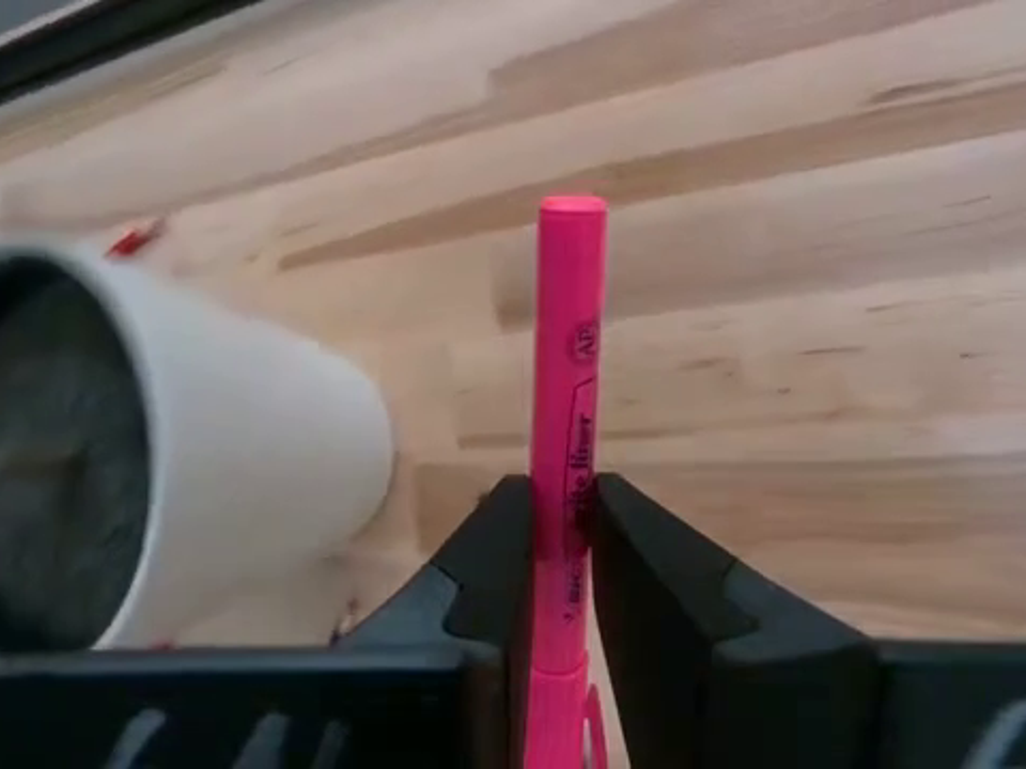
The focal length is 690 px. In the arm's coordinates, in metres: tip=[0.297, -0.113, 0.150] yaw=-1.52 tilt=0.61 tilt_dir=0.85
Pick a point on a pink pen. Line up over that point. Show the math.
Pink pen: at (569, 430)
Where the gripper would land: (726, 458)
Gap right in the image ≈ 0.003 m
Gap up in the image ≈ 0.012 m
Image right, in the arm's axes = (cos(yaw), sin(yaw)) = (cos(-1.52), sin(-1.52)) = (0.051, -0.999)
Image up, in the arm's axes = (-sin(yaw), cos(yaw)) = (0.999, 0.051)
Move = gap right × image right + gap up × image up = 0.003 × (0.051, -0.999) + 0.012 × (0.999, 0.051) = (0.012, -0.002) m
New position = tip + move = (0.297, -0.113) + (0.012, -0.002) = (0.309, -0.115) m
Distance to move = √(0.012² + (-0.002)²) = 0.012 m
Already lined up (within 0.02 m)? 0.012 < 0.02, so yes
